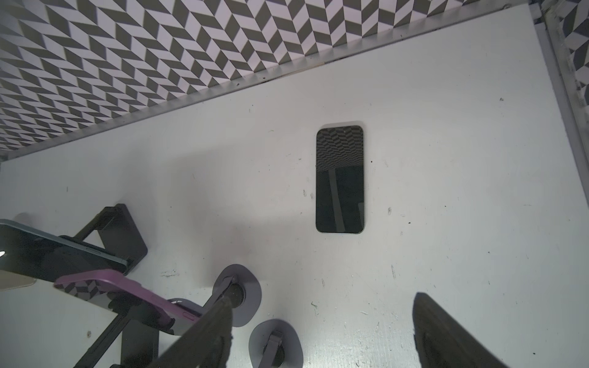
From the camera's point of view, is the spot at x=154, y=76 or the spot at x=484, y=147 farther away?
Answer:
spot at x=154, y=76
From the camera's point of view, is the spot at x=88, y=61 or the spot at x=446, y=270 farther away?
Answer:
spot at x=88, y=61
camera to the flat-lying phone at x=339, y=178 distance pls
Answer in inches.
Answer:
11.6
